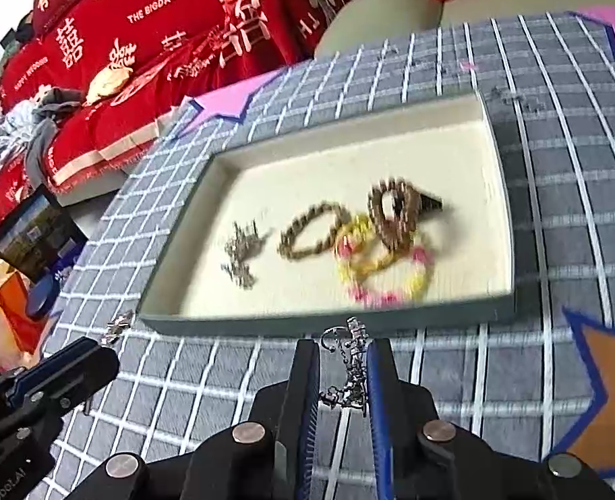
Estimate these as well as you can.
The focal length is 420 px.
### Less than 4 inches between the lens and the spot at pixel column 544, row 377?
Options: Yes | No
No

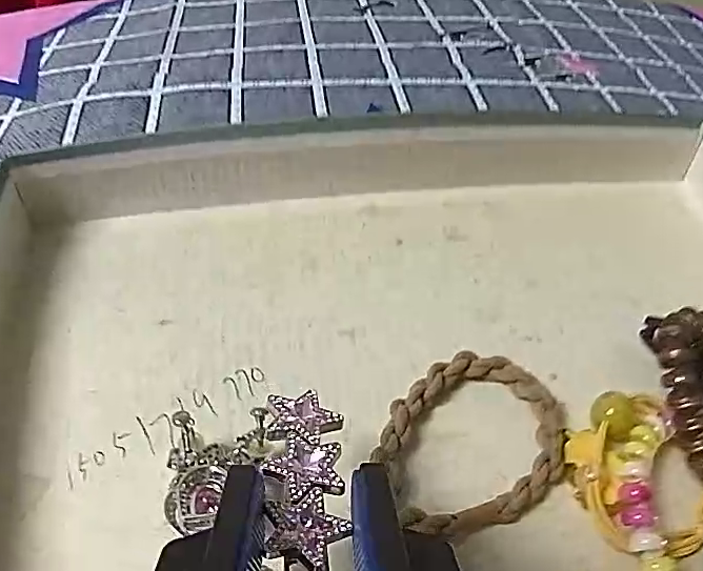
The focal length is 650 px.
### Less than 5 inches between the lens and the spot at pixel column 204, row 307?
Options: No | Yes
No

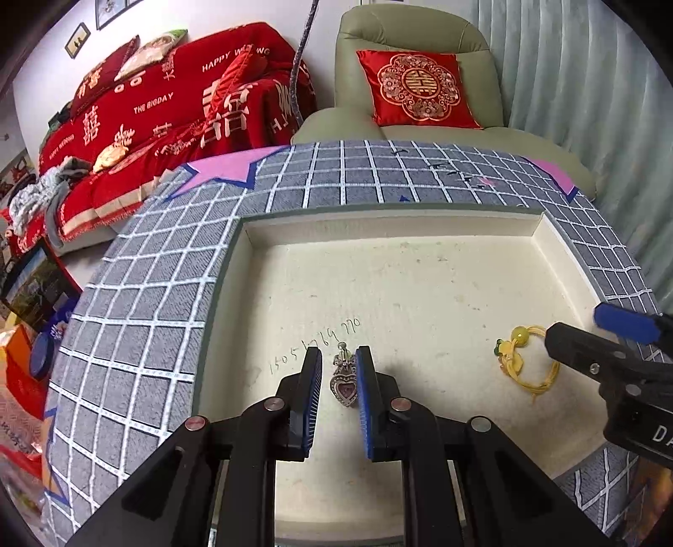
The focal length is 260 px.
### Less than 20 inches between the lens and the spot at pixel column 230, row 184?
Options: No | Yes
Yes

